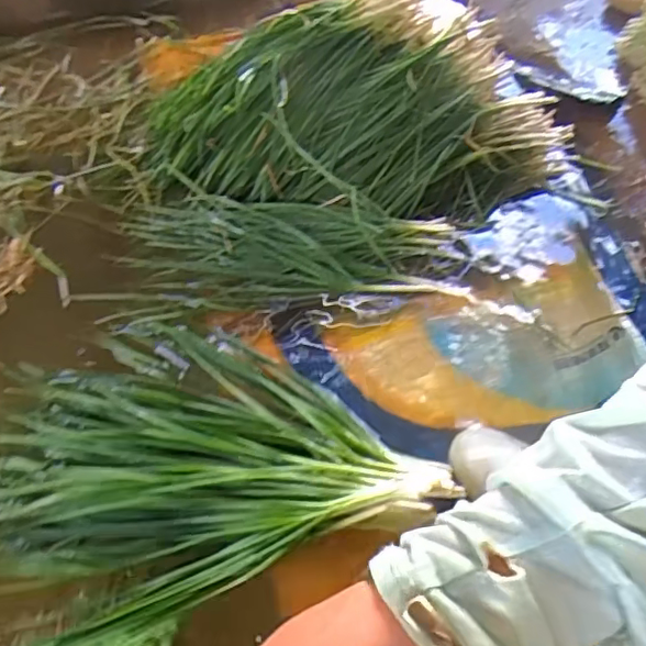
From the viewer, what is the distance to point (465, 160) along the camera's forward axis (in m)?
0.761

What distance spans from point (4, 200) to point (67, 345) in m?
0.274

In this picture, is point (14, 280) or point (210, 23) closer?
point (14, 280)

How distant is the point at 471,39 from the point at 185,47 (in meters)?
0.502

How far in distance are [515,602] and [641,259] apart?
58.6cm

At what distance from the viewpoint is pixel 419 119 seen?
2.469 ft

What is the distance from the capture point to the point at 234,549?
1.623 feet

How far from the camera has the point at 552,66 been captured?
0.915 metres

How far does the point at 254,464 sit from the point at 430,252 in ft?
1.085

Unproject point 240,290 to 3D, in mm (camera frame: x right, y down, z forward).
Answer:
(-93, -36, 704)

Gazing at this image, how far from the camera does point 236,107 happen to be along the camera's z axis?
76.8cm

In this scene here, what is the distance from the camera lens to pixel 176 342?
659 millimetres

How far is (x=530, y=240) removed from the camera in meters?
0.744

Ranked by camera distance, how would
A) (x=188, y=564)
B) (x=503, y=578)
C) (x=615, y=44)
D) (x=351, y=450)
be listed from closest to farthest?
(x=503, y=578)
(x=188, y=564)
(x=351, y=450)
(x=615, y=44)

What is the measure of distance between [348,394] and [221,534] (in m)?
0.187

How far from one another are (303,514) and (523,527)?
11.38 inches

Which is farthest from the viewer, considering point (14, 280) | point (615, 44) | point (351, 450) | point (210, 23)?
point (210, 23)

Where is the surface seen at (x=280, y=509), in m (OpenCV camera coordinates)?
(-0.034, 0.151, 0.508)

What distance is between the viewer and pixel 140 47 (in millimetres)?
1092

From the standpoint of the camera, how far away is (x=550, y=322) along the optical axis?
69.5cm

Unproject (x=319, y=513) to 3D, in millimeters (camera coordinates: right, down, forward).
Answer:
(-3, 155, 507)

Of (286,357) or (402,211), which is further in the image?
(402,211)

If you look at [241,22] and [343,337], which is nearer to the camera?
[343,337]
